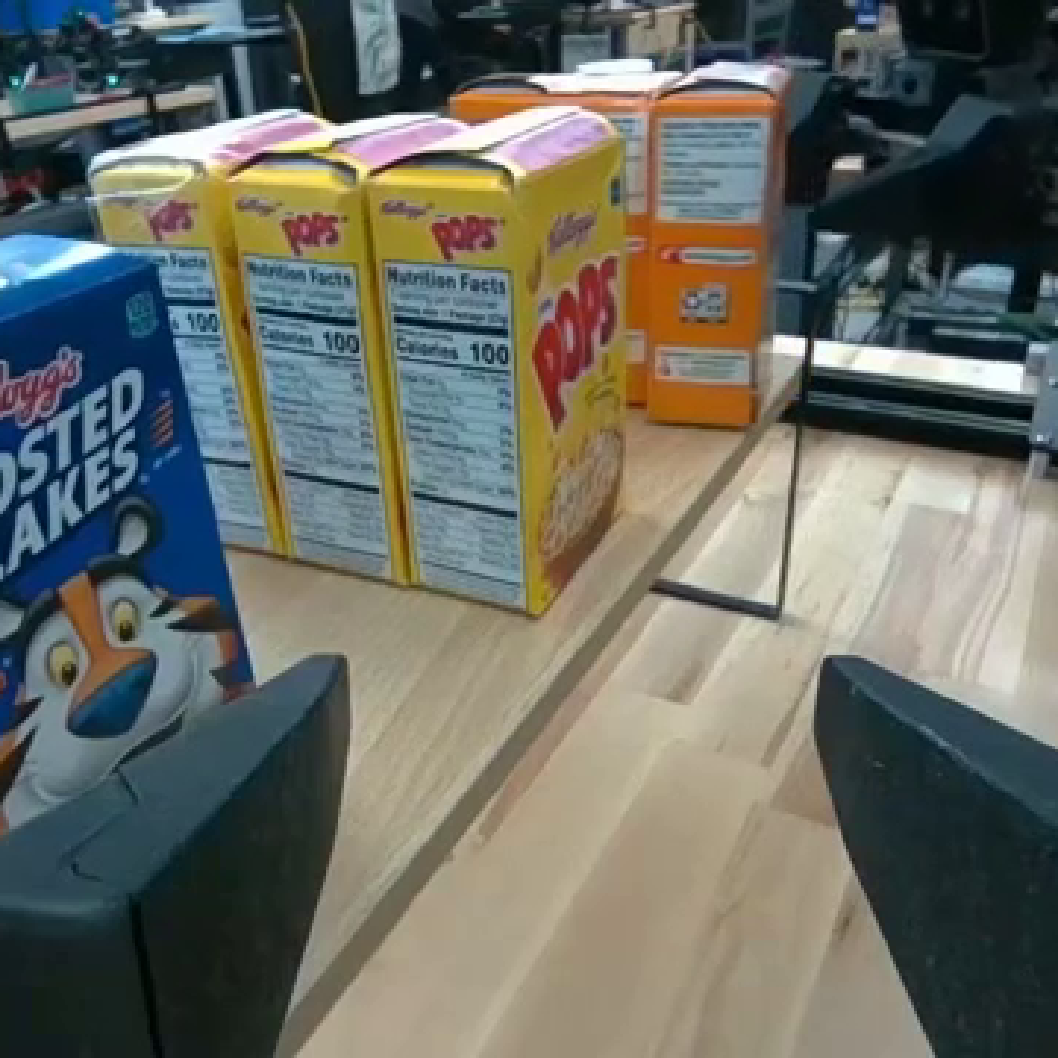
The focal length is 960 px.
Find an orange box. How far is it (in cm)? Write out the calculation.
Location: (721, 104)
Endpoints: (695, 424), (722, 64)
Span in the image = sqrt((722 - 695)^2 + (424 - 64)^2) = 361 px
Actual span ≈ 12.9 cm
Depth = focal length * actual span / span in the image = 960 * 12.9 / 361 = 34.3 cm
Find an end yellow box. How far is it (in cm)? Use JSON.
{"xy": [498, 218], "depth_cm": 22.0}
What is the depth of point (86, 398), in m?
0.165
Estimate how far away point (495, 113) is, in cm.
35.4
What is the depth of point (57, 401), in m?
0.159
